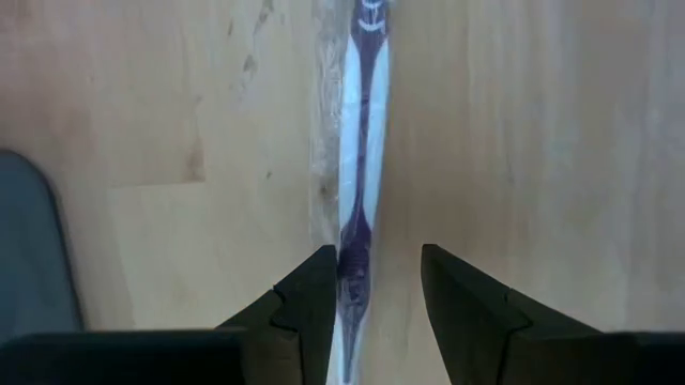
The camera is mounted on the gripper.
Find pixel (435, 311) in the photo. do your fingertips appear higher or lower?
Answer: In the photo, the fingertips appear higher than pixel (435, 311).
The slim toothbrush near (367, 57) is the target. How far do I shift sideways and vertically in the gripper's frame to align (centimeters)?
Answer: The gripper should go 0.3 centimeters to the left and 5.9 centimeters up.
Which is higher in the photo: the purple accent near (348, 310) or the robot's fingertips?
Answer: In the photo, the robot's fingertips appear higher than the purple accent near (348, 310).
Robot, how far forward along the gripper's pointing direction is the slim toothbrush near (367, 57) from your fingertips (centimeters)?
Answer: Looks like 1.6 centimeters.
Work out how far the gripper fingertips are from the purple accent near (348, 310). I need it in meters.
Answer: The gap is 0.027 meters.
